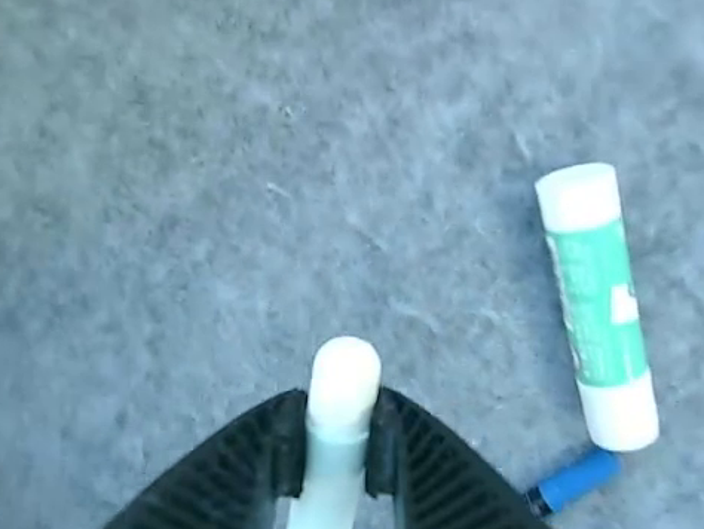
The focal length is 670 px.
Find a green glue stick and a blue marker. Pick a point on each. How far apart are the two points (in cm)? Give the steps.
Green glue stick: pixel (578, 198), depth ≈ 16.8 cm
Blue marker: pixel (599, 465), depth ≈ 20.9 cm
Offset in the image plane ≈ 8.0 cm
Depth offset = 20.9 − 16.8 = 4.1 cm
Straight-line distance = √(offset in the image plane² + depth offset²) = √(8.0² + 4.1²) = 9.0 cm
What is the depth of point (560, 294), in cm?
18.5
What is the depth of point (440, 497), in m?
0.10
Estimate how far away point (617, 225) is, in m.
0.17
